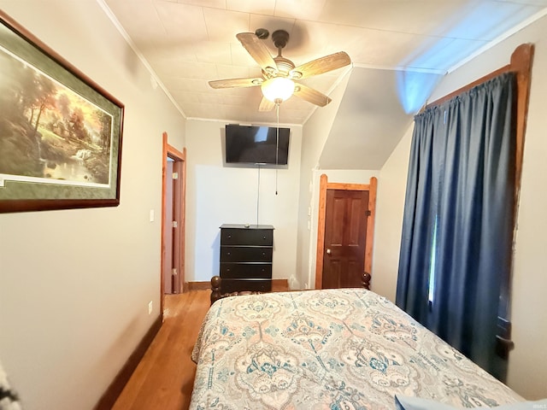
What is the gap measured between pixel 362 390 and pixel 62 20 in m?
2.20

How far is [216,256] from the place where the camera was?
371cm

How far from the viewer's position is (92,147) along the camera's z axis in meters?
1.34

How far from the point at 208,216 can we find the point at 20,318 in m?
2.71

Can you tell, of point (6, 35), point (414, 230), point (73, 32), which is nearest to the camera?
point (6, 35)

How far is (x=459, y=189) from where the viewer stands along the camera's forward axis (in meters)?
1.74

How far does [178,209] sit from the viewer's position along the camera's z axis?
3342mm

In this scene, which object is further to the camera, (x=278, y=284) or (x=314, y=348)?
(x=278, y=284)

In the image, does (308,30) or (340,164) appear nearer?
(308,30)

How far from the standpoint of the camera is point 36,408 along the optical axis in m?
1.05

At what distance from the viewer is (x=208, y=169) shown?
3611mm

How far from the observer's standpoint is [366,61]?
1.93 metres

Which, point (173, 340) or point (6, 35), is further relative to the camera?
point (173, 340)

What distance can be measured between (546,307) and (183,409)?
2.31m

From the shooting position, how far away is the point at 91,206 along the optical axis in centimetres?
135

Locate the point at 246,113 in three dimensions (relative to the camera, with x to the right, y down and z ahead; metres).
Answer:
(-0.36, -1.24, 3.18)

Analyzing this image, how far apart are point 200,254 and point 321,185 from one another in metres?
2.14

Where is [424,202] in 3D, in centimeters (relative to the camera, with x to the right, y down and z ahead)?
(131, -3, 205)

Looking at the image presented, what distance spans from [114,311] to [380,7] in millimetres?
2572

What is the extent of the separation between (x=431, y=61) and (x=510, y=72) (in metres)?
0.58

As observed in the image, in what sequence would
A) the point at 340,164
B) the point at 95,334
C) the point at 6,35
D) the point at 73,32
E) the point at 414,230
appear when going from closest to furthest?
the point at 6,35 < the point at 73,32 < the point at 95,334 < the point at 414,230 < the point at 340,164

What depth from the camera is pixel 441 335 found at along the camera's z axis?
72.0 inches

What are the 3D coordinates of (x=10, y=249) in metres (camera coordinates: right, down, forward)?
(-1.02, 0.17, 0.91)
